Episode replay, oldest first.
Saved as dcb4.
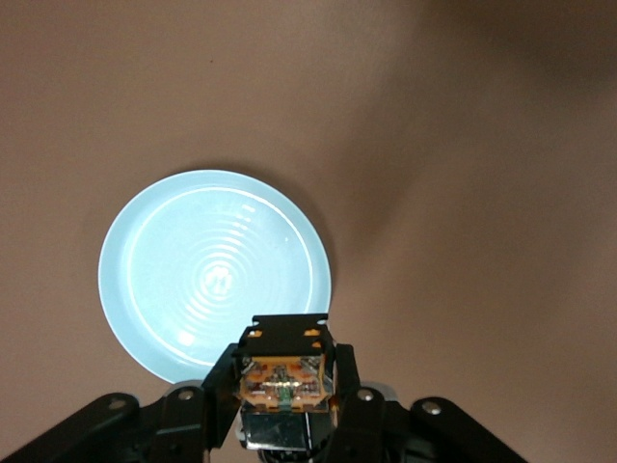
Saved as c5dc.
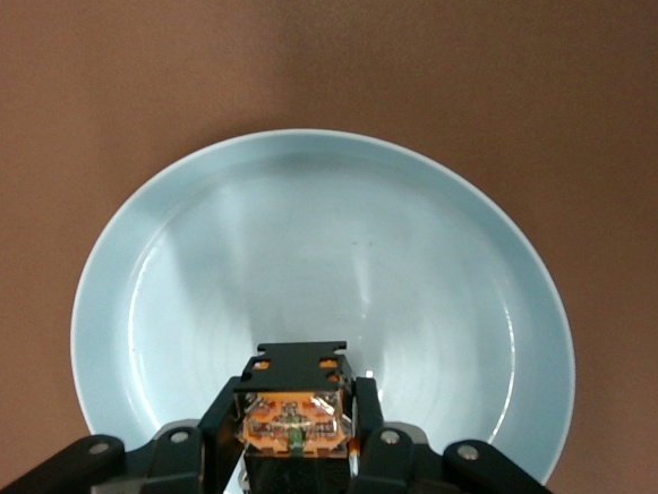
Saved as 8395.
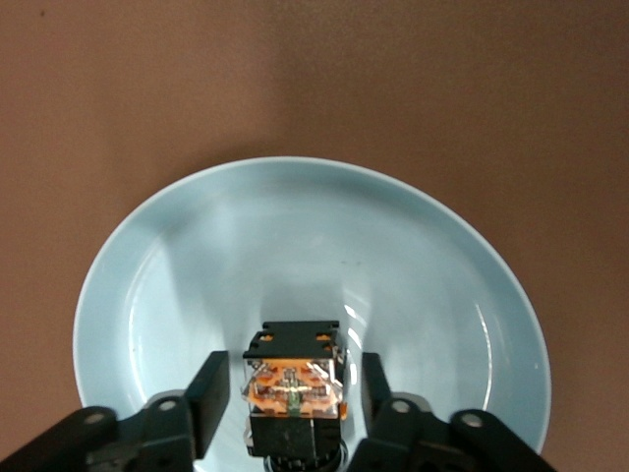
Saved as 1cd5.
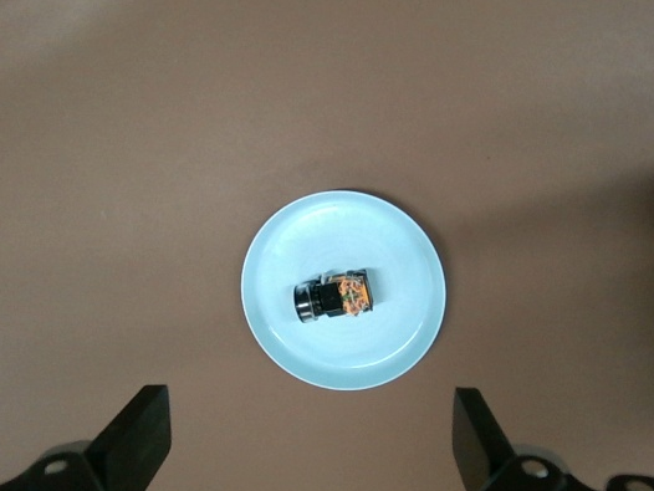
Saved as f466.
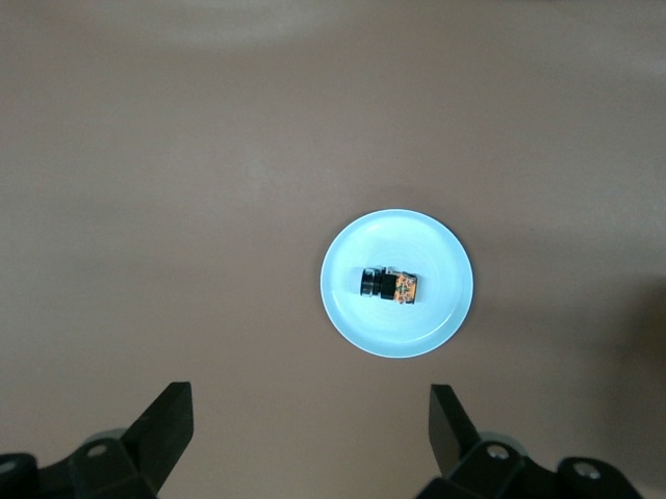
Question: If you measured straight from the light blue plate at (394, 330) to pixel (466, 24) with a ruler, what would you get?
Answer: About 0.378 m apart.

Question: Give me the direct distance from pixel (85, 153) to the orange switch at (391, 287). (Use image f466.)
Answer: roughly 0.473 m

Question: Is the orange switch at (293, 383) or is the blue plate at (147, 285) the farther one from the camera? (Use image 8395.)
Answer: It's the blue plate.

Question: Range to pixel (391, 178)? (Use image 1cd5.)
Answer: Roughly 0.426 m.

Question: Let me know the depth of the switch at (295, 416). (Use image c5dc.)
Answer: Looks like 0.131 m.

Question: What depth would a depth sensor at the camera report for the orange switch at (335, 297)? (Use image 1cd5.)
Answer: Close to 0.421 m.

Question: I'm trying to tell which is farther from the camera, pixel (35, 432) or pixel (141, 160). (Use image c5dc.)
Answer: I'd go with pixel (35, 432).

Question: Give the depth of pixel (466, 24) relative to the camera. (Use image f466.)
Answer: Depth: 0.468 m.

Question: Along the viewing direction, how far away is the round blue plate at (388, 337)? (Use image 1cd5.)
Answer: About 0.450 m from the camera.

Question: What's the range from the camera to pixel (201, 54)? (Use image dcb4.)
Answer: I'd say 0.284 m.

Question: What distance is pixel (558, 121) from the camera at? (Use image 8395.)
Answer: About 0.128 m from the camera.

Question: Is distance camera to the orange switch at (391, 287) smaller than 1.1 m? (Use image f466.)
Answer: yes

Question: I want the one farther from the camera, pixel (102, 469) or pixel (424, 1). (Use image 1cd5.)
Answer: Pixel (424, 1), I'd say.

